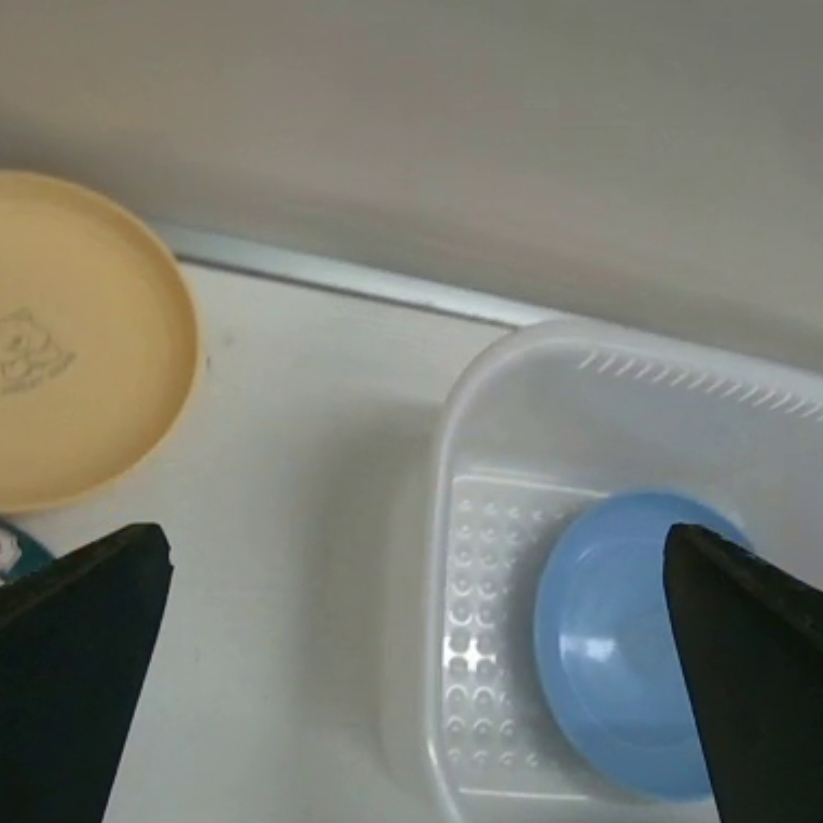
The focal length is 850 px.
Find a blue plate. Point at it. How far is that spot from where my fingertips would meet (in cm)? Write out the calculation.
Where the fingertips would meet: at (426, 542), depth ≈ 14.9 cm
Blue plate: at (639, 642), depth ≈ 56.7 cm
Forward = object depth − fingertip depth = 56.7 − 14.9 = 41.8 cm
Right of the fingertips ≈ 12.6 cm
Down from the fingertips ≈ 11.3 cm
Distance = √(forward² + right² + down²) = √(41.8² + 12.6² + 11.3²) = 45.1 cm
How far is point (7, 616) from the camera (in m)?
0.098
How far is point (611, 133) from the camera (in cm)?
45.2
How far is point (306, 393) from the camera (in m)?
0.533
